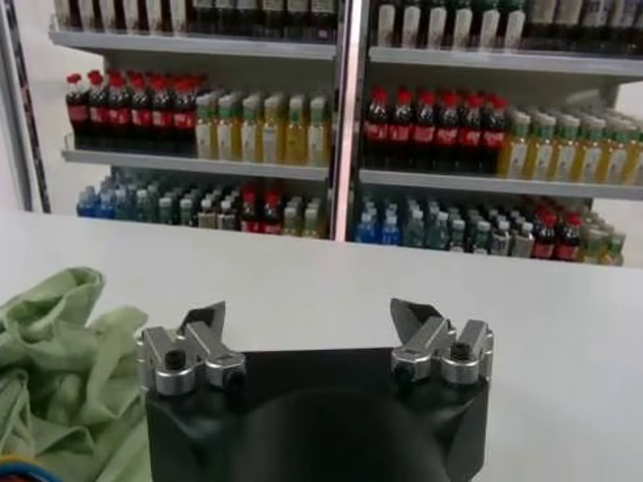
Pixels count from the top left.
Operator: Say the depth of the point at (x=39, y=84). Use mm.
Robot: Roughly 1849 millimetres.
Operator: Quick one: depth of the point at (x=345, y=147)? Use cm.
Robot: 121.1 centimetres from the camera.
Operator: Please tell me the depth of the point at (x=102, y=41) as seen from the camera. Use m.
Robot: It's 1.283 metres away.
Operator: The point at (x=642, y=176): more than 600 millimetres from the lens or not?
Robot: Yes.
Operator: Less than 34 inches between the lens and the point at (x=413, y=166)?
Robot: No.
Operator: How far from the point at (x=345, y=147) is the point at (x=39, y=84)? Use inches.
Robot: About 59.2 inches.
